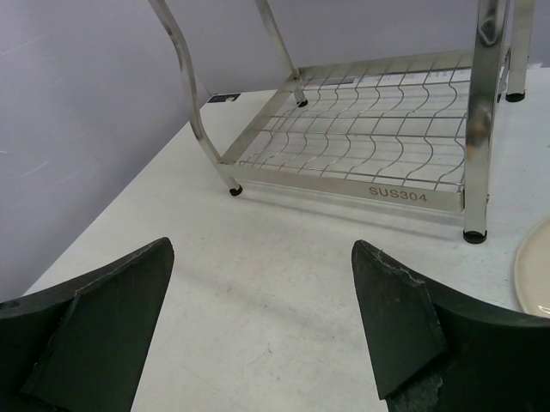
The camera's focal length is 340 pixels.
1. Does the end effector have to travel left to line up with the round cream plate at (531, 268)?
No.
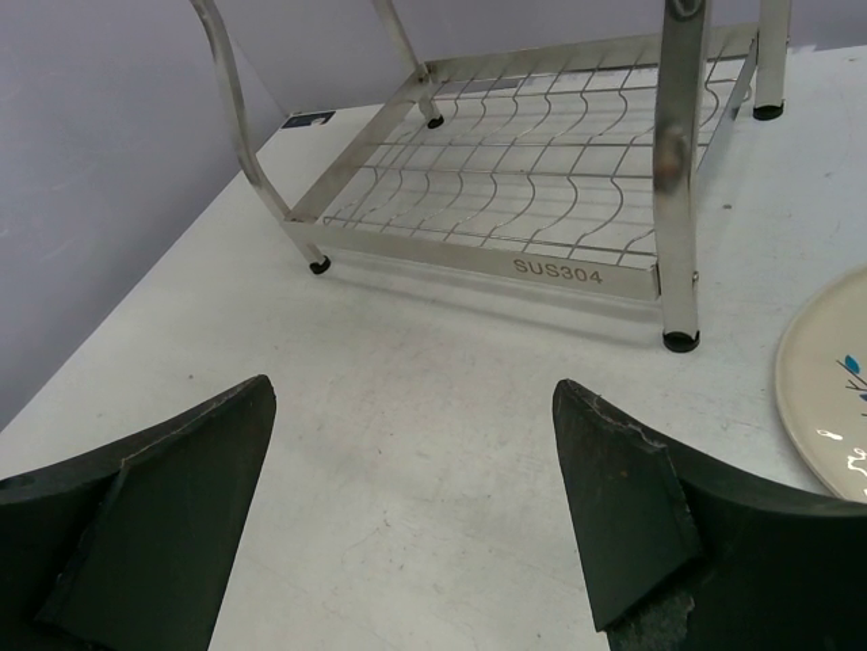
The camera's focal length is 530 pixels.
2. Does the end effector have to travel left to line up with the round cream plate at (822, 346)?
No.
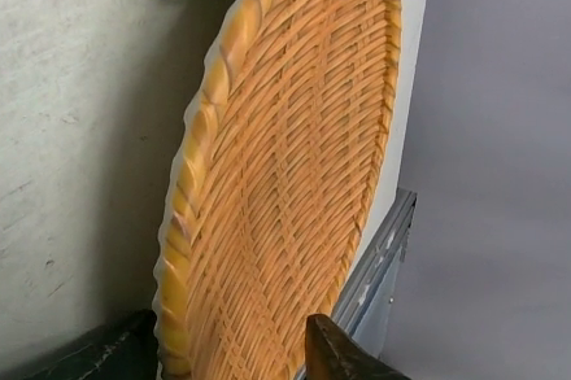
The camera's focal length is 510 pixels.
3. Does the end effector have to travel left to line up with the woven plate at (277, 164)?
No.
